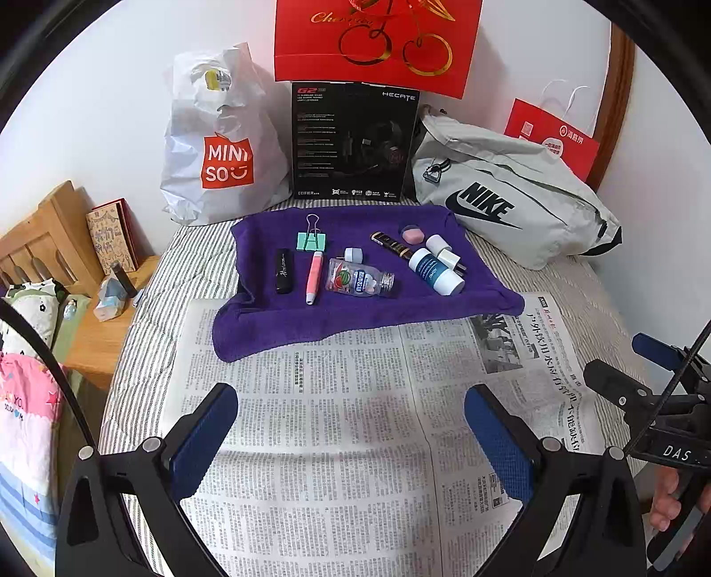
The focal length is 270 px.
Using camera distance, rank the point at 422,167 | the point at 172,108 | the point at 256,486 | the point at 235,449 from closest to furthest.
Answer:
1. the point at 256,486
2. the point at 235,449
3. the point at 172,108
4. the point at 422,167

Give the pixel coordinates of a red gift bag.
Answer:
(378, 40)

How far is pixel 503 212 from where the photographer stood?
1.265ft

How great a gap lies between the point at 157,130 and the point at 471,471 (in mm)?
795

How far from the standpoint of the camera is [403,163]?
442 mm

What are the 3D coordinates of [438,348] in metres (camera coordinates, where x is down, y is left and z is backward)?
(0.047, -0.102, -0.308)

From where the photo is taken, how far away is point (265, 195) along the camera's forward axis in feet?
1.421

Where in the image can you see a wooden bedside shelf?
[89,310]

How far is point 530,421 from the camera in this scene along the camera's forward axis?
0.780 feet

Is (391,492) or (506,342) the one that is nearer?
(391,492)

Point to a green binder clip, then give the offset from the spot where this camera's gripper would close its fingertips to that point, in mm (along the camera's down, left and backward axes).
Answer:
[310,239], offset (-134, 59, -255)

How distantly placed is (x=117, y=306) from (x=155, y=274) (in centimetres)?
28.8

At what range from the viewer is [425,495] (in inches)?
7.73

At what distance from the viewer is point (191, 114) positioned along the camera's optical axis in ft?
0.839

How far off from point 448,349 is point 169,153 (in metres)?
0.510

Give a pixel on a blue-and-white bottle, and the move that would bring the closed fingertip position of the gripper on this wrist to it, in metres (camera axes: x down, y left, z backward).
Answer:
(436, 270), offset (-0.083, -0.109, -0.207)

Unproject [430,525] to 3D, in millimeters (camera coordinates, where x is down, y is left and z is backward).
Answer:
(194, -70, -178)

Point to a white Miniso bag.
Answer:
(218,147)

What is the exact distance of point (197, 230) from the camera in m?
0.427

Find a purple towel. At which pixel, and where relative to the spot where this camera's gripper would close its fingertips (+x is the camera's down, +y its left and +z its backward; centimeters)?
[484,294], offset (-5.1, -16.8, -18.5)

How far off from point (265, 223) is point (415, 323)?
27.0 cm

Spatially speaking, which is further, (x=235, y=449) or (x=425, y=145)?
(x=425, y=145)

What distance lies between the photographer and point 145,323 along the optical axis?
298mm
